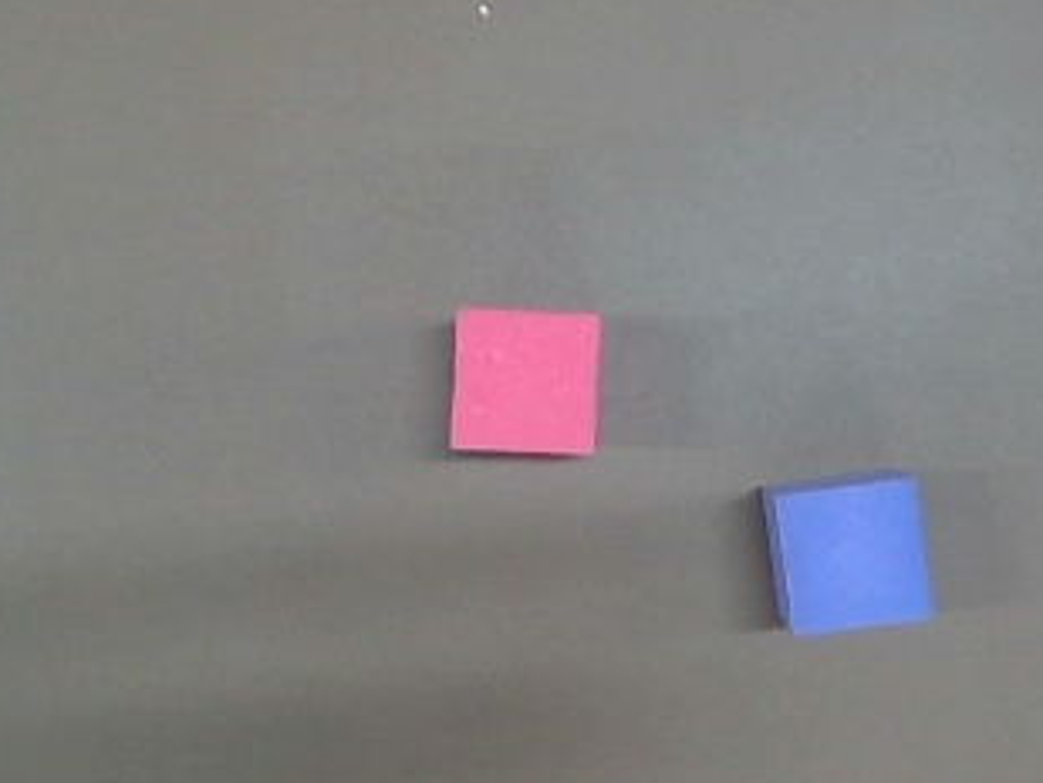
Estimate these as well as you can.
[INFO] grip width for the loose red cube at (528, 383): 60 mm
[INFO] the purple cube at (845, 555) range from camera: 544 mm
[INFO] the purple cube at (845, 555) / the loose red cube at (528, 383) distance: 150 mm
